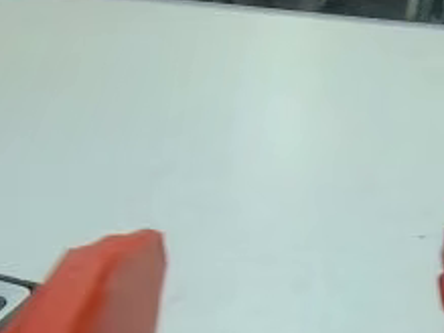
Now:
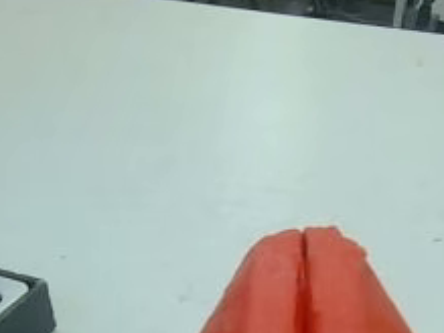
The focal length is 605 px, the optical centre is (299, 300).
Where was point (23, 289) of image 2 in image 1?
[25, 293]
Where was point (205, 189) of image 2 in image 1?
[204, 191]
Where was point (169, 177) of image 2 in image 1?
[170, 180]
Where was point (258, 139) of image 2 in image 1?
[258, 139]
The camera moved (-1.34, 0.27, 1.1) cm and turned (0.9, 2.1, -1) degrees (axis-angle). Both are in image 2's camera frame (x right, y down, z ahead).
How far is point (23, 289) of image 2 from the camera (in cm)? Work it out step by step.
Same point in image 1: (25, 293)
Lens distortion: small
Without the rotation = (25, 293) rotated by (-0.9, -2.1, 1) degrees = (-2, 297)
Shift in x = -2 - 23 = -25 px
Pixels from centre = -2 - 299 = -301 px
Depth = (focal length * move right - pixels from centre * move ahead) / shift = (605 * (-1.34) - (-301) * 1.1) / (-25) = (-810.7 - (-331.1)) / (-25) = -479.6 / (-25) = 19.2 cm
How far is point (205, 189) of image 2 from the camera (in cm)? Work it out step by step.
Same point in image 1: (204, 191)
Lens distortion: small
Without the rotation = (204, 191) rotated by (-0.9, -2.1, 1) degrees = (183, 198)
Shift in x = 183 - 205 = -22 px
Pixels from centre = 183 - 299 = -116 px
Depth = (focal length * move right - pixels from centre * move ahead) / shift = (605 * (-1.34) - (-116) * 1.1) / (-22) = (-810.7 - (-127.6)) / (-22) = -683.1 / (-22) = 31.1 cm
